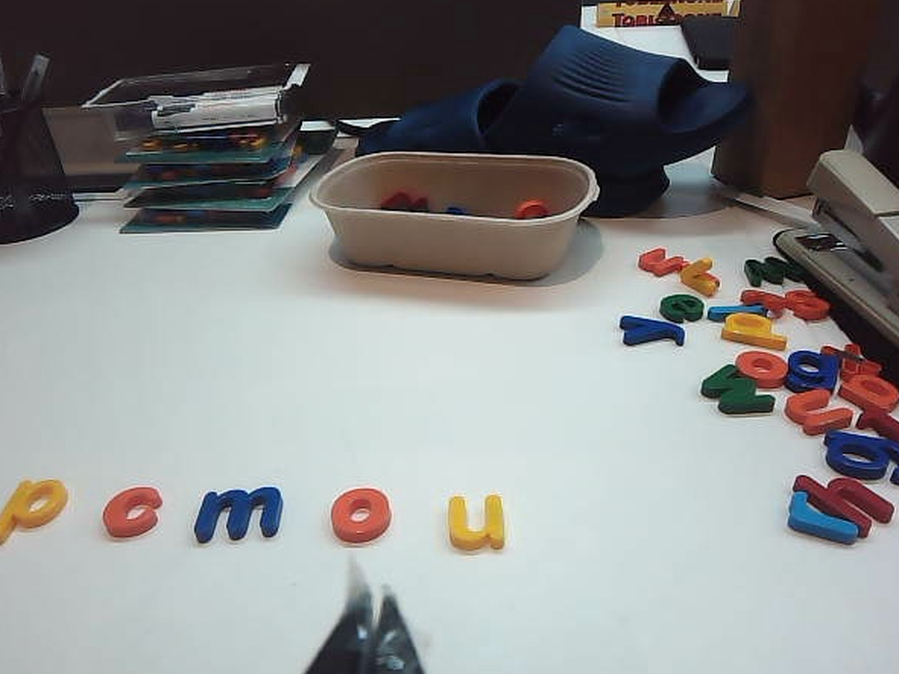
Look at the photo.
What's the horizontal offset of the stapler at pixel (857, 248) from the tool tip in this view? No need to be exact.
Right 25 cm.

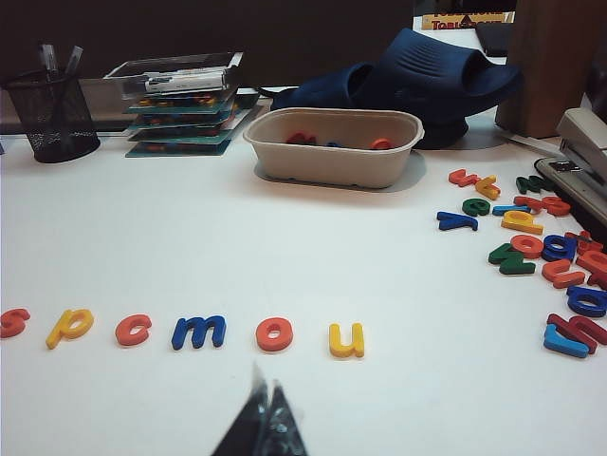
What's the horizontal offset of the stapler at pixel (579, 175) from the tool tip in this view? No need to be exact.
Right 26 cm.

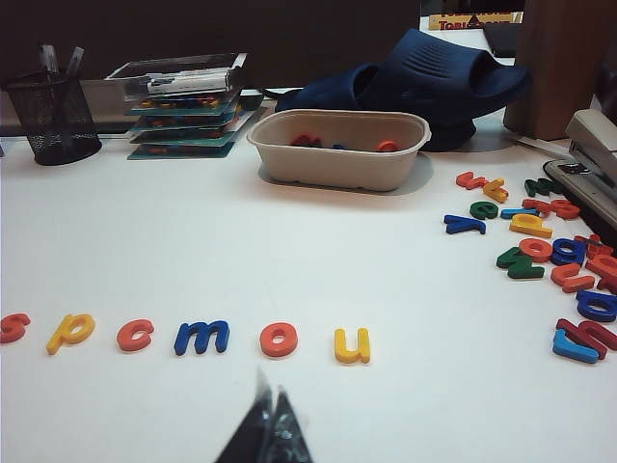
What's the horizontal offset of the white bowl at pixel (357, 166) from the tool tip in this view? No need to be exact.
Right 4 cm.

